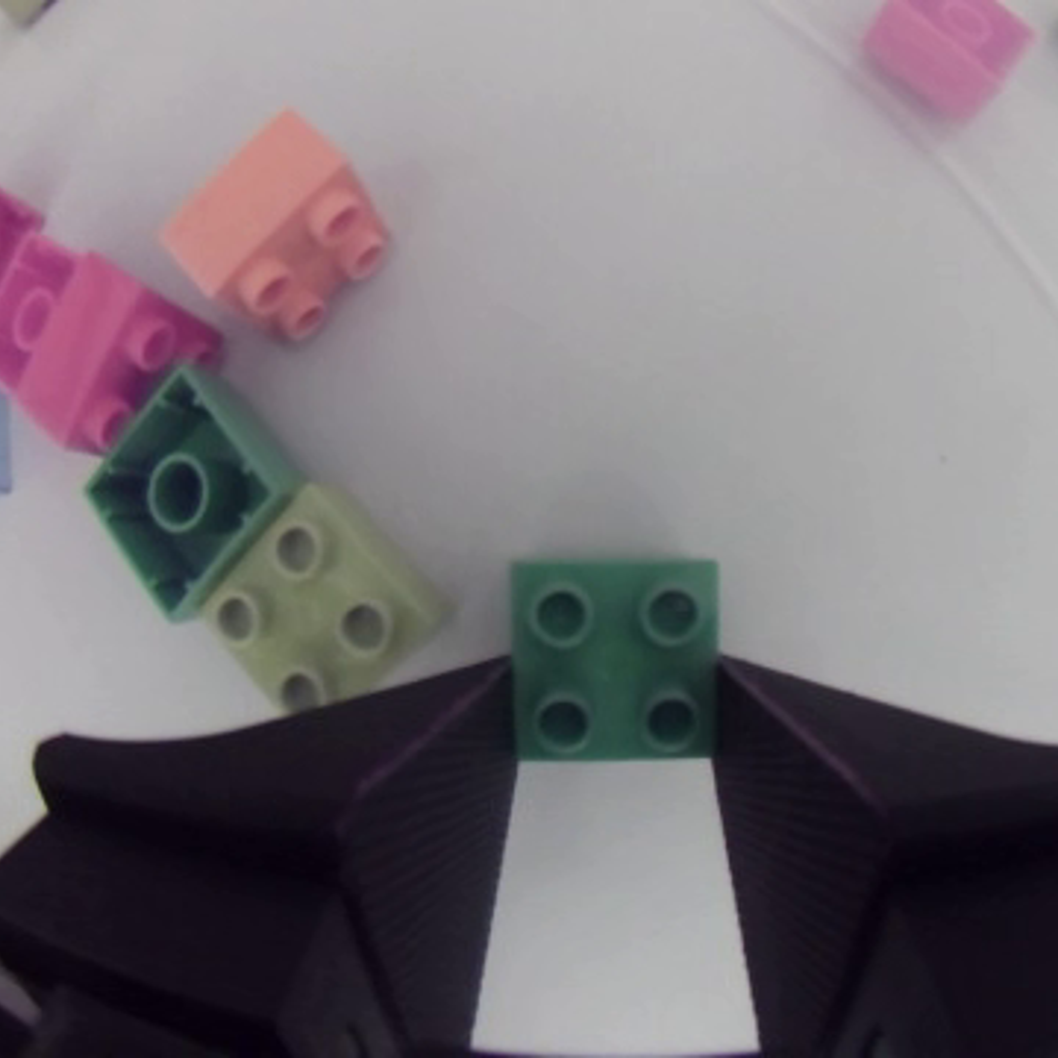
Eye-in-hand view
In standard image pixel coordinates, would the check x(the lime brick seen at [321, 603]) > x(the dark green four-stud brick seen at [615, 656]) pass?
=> no
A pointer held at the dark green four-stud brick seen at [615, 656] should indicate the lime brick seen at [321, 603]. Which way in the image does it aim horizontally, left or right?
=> left
